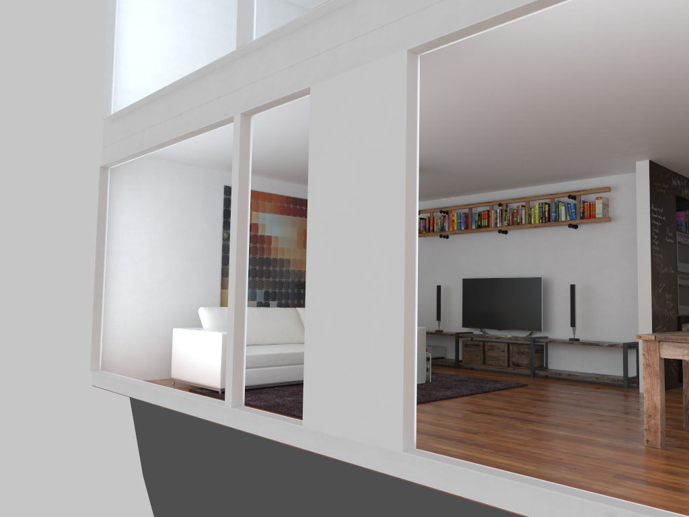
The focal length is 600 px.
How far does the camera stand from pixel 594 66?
3973mm

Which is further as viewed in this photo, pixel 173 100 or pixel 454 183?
pixel 454 183

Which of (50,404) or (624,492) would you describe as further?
(50,404)

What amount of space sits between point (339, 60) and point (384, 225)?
3.90 feet

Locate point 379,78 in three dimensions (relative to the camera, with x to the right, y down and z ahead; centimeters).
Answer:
(19, -99, 329)

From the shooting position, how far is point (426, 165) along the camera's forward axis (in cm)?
695

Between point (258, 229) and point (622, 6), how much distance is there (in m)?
5.34

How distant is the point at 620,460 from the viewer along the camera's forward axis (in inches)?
141

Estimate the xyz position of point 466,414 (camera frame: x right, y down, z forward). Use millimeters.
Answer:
(1015, 1295, 4961)

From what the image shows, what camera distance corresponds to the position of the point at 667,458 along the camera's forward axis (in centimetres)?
364

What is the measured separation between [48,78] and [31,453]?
436 centimetres

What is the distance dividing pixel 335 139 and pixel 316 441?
5.98 feet

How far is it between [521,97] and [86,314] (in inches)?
233

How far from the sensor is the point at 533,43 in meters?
3.63

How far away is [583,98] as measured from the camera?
458cm

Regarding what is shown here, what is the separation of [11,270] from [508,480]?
6436mm

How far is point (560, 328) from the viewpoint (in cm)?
766

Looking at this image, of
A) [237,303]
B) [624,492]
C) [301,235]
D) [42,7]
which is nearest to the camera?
[624,492]

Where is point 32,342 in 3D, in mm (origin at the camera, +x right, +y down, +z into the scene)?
(-3673, 995, 7028)

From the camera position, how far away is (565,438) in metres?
4.13

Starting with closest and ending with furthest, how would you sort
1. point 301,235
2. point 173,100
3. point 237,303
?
point 237,303 < point 173,100 < point 301,235

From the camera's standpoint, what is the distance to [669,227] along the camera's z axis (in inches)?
268

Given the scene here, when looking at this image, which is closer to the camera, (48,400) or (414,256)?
(414,256)
